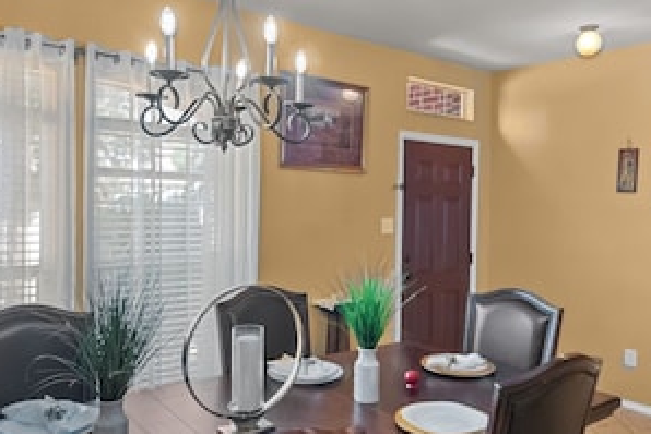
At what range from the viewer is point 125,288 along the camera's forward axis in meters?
2.94

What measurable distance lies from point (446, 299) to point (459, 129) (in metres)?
1.37

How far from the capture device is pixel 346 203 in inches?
158

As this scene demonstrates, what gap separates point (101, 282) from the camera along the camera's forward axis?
9.48ft

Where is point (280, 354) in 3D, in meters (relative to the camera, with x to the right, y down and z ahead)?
(-0.19, 0.60, 2.56)

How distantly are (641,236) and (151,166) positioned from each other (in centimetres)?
319

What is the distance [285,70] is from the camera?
3.64m

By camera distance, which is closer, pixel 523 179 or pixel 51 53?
pixel 51 53

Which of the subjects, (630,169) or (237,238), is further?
(630,169)

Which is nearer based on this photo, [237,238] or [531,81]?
[237,238]

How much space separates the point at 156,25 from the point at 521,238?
313 centimetres

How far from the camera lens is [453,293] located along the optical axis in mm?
4699

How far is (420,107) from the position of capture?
4481mm

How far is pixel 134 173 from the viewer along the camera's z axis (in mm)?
2992

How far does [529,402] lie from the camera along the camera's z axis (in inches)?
56.3

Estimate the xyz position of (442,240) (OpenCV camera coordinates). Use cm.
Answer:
(93, 19, 463)

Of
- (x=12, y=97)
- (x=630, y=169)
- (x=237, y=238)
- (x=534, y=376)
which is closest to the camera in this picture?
(x=534, y=376)

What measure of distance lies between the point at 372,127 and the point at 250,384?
2.83 m

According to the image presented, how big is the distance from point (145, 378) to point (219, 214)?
3.08 feet

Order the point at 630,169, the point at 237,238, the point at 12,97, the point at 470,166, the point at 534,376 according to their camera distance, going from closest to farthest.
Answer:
1. the point at 534,376
2. the point at 12,97
3. the point at 237,238
4. the point at 630,169
5. the point at 470,166

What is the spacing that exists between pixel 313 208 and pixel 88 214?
145cm

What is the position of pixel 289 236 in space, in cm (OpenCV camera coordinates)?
(-22, 12, 371)

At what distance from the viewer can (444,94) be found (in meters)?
4.68
